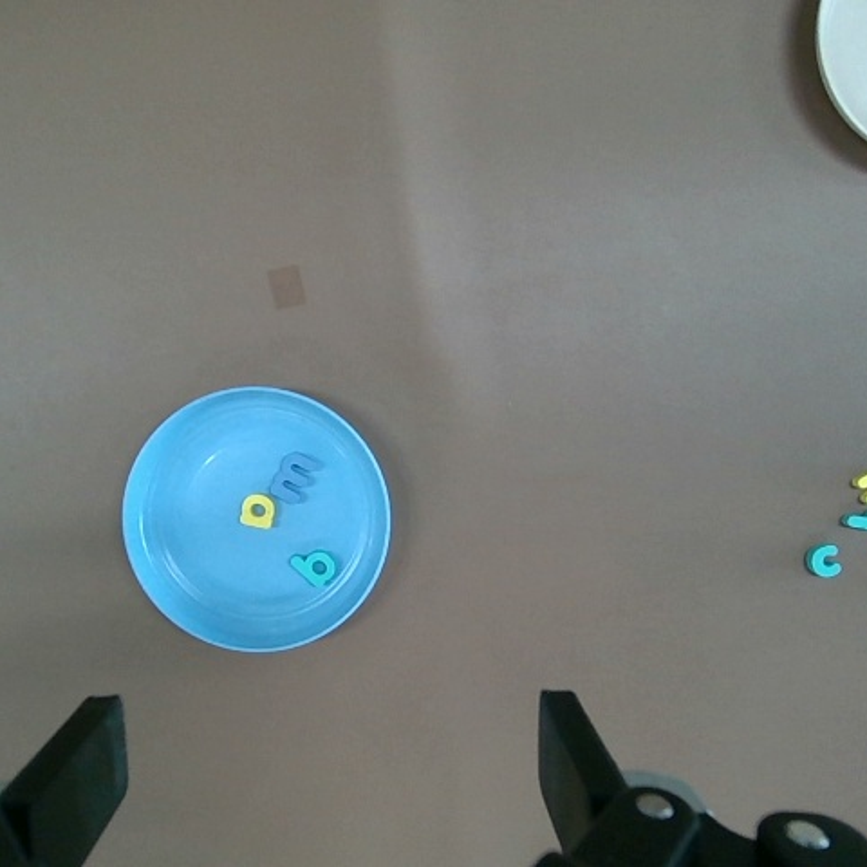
the blue plate width, estimated ... 19.6 cm
the blue plate range from camera ... 54.0 cm
